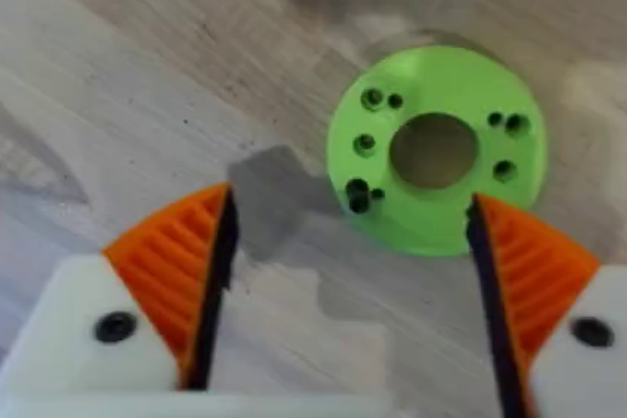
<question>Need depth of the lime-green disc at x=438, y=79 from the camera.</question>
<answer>214 millimetres</answer>
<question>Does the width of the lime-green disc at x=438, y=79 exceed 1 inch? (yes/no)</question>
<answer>yes</answer>
